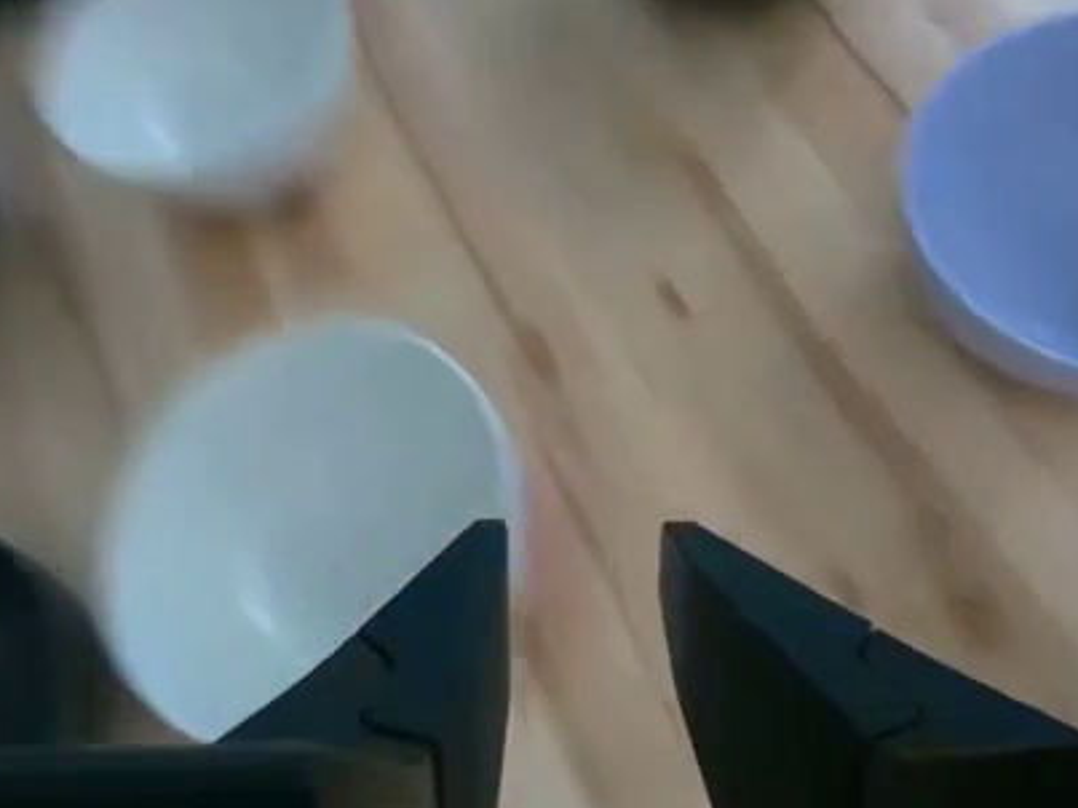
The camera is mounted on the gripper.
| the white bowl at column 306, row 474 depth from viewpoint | 0.360 metres. |
